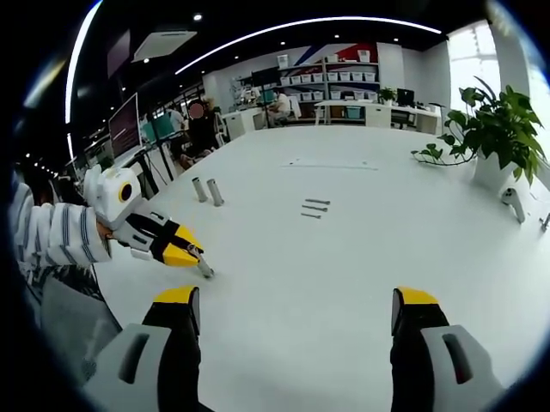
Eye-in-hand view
The 3D distance between the seated person located at [199, 120] and the surface at [388, 98] comes to 298 centimetres.
The seated person located at [199, 120] sits 213 centimetres from the camera.
Of the surface at [388, 98] and the surface at [169, 264], the camera is farther from the surface at [388, 98].
The camera sees the surface at [317, 98] at a depth of 431 centimetres.
From where the picture was taken, the surface at [321, 129] is about 90 centimetres away.
